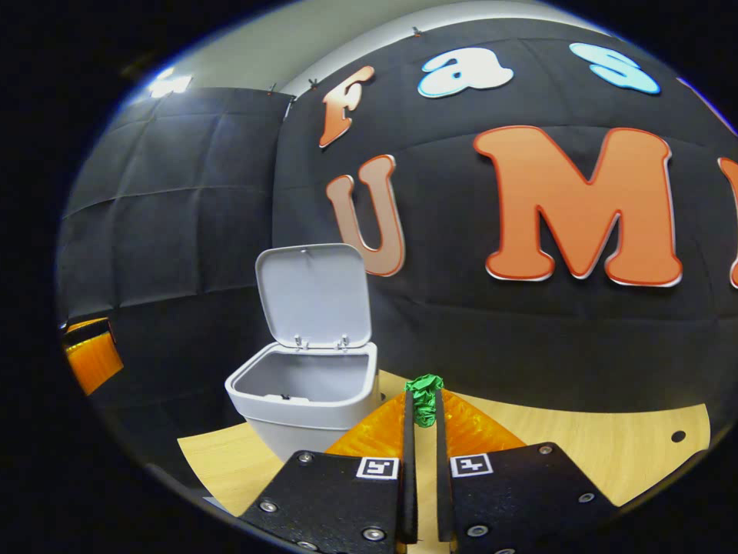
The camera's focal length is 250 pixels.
- Camera-to-pixel [446, 330] range?
A) 51.6 centimeters
B) 10.9 centimeters
C) 23.7 centimeters
- A) 51.6 centimeters
- What is the Euclidean distance between pixel [427, 157] and the bin at [301, 408]?
A) 52.7 centimeters
B) 28.1 centimeters
C) 15.0 centimeters
D) 8.0 centimeters
- A) 52.7 centimeters
- How much distance separates the camera from the bin at [301, 408]?
A) 12.1 centimeters
B) 23.9 centimeters
- B) 23.9 centimeters
